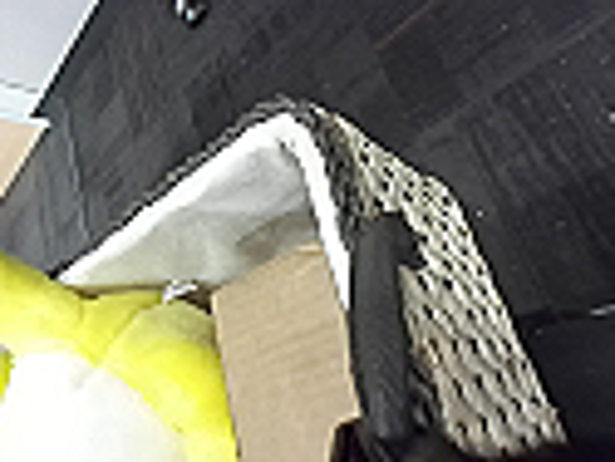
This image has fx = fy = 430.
**Question:** Is the spot at pixel 36,213 nearer the camera than the spot at pixel 169,95, or is it the reverse? Answer in JSON.
**Answer:** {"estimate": "spot at pixel 169,95"}

**Question:** please estimate depth for the spot at pixel 105,100
In meters, please. Answer in JSON.
**Answer:** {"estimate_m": 1.82}

**Question:** The spot at pixel 46,61 is how far from the spot at pixel 51,253? In meters, please. Answer in JSON.
**Answer:** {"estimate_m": 0.92}

**Question:** Is it the spot at pixel 46,61 or the spot at pixel 218,51 that's farther from the camera? Answer in JSON.
**Answer:** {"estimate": "spot at pixel 46,61"}

**Question:** Who is nearer to the camera, the spot at pixel 51,253 or the spot at pixel 199,144? Answer in JSON.
**Answer:** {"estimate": "spot at pixel 199,144"}

